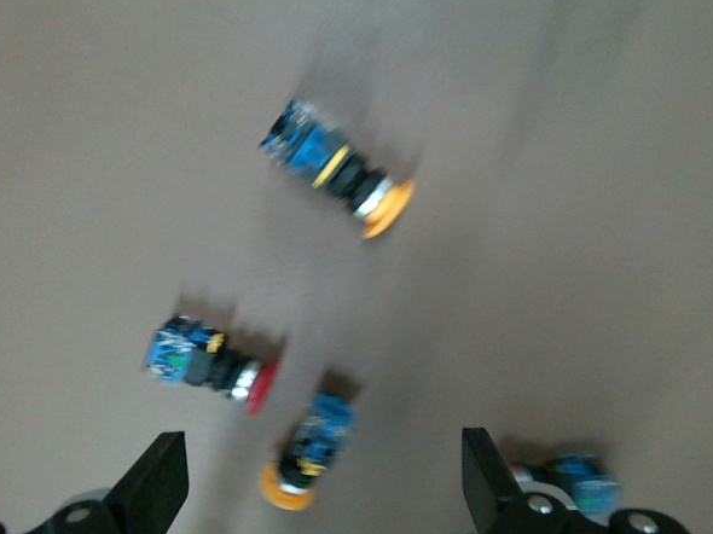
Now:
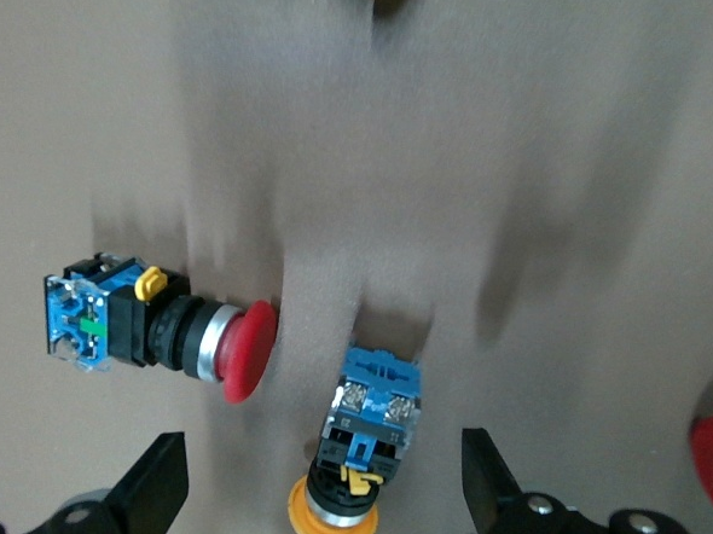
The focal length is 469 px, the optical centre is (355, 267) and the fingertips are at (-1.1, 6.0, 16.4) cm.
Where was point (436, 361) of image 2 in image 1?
[365, 408]
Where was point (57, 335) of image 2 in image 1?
[150, 361]
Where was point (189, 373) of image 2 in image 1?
[228, 396]
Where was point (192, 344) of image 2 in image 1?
[235, 381]
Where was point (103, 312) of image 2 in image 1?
[188, 355]
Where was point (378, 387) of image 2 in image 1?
[331, 417]
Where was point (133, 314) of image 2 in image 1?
[204, 359]
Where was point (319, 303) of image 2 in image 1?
[303, 366]
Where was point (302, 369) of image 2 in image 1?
[288, 401]
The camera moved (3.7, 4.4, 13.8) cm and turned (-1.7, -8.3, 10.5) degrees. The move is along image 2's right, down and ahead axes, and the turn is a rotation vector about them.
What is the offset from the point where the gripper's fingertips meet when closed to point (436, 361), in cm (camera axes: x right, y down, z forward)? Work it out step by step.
Same point in image 1: (365, 408)
Lens distortion: small
Corrected for the turn = (365, 408) rotated by (1.7, 8.3, -10.5) degrees = (458, 385)
Parallax in y = 385 - 361 = 24 px
Pixels from centre = 385 - 267 = 118 px
Depth = (focal length × move down - pixels from centre × move ahead) / parallax = (469 × 4.4 - 118 × 13.8) / 24 = (2063.6 - 1628.4) / 24 = 435.2 / 24 = 18.1 cm
Right of the camera = (x - centre x) × depth / focal length = (436 - 355) × 18.1 / 469 = 3.1 cm
Down from the camera = (y - centre y) × depth / focal length = (361 - 267) × 18.1 / 469 = 3.6 cm
From the fingertips = (right, down, depth) - fingertips = (3.1, 3.6, 18.1) - (-1.1, 6.0, 16.4) = (4.2, -2.4, 1.7) cm
If I closed now, would that point be between the fingertips? no
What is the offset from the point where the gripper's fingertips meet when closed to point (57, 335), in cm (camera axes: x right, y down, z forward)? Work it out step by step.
Same point in image 1: (150, 361)
Lens distortion: small
Corrected for the turn = (150, 361) rotated by (1.7, 8.3, -10.5) degrees = (245, 370)
Parallax in x = 245 - 57 = 188 px
Pixels from centre = 245 - 355 = -110 px
Depth = (focal length × move right - pixels from centre × move ahead) / parallax = (469 × 3.7 - (-110) × 13.8) / 188 = (1735.3 - (-1518)) / 188 = 3253.3 / 188 = 17.3 cm
Right of the camera = (x - centre x) × depth / focal length = (57 - 355) × 17.3 / 469 = -11.0 cm
Down from the camera = (y - centre y) × depth / focal length = (335 - 267) × 17.3 / 469 = 2.5 cm
From the fingertips = (right, down, depth) - fingertips = (-11.0, 2.5, 17.3) - (-1.1, 6.0, 16.4) = (-9.9, -3.5, 0.9) cm
If I closed now, would that point be between the fingertips? no
